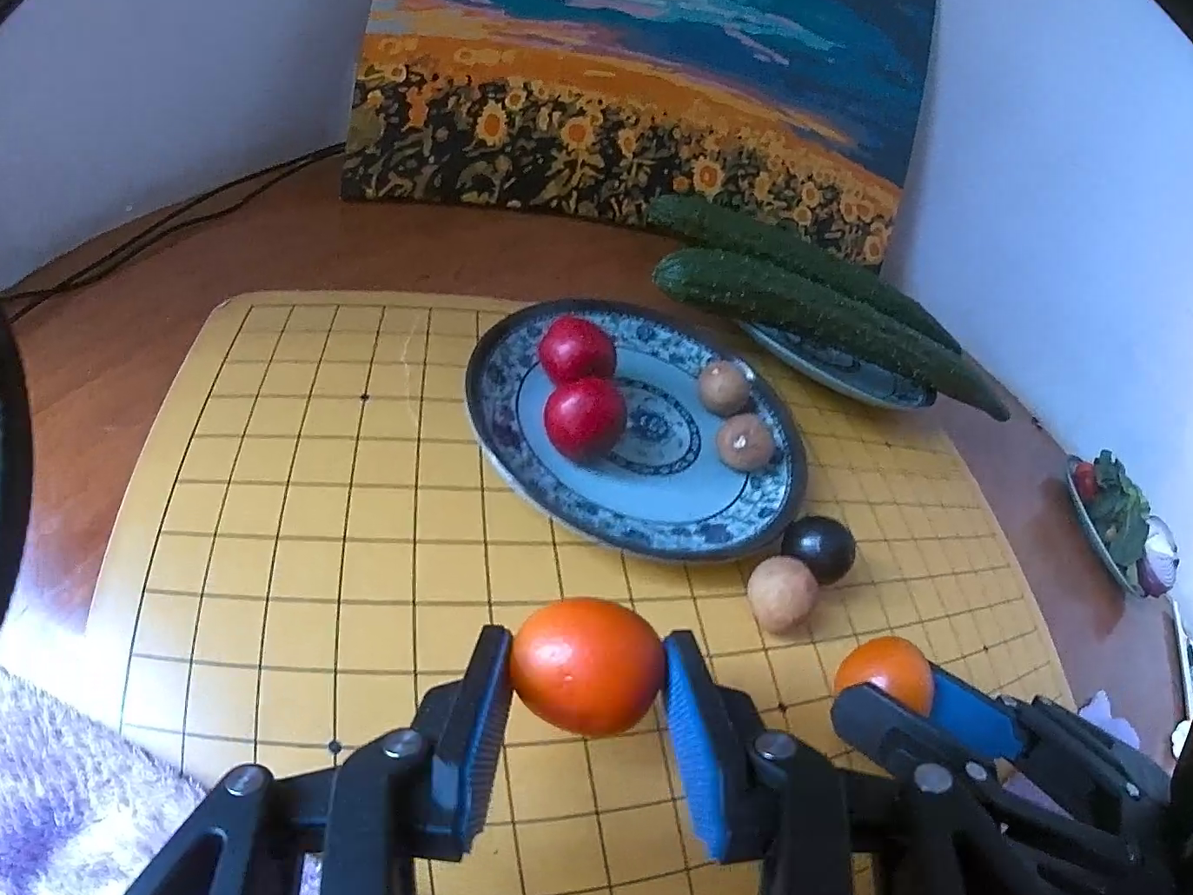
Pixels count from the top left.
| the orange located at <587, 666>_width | 3.2 centimetres |
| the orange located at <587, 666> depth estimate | 10.4 centimetres |
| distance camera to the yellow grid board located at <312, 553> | 15.5 centimetres |
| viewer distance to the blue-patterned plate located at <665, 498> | 20.2 centimetres |
